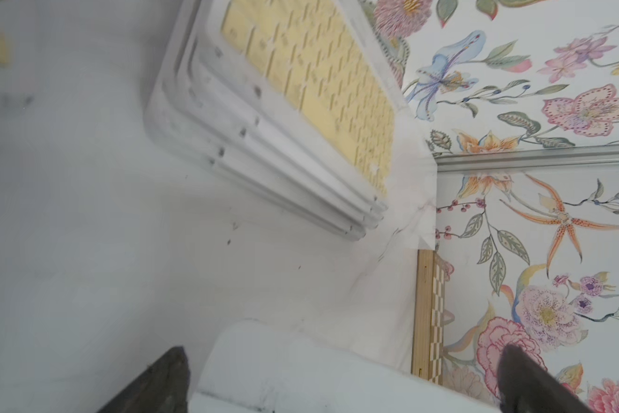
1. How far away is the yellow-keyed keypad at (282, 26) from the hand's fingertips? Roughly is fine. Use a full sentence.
Measured at the fingertips, my distance to the yellow-keyed keypad at (282, 26) is 16 cm.
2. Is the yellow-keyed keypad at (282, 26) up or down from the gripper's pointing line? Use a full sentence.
To aim directly at the yellow-keyed keypad at (282, 26), the end effector must shift, in its own frame, up.
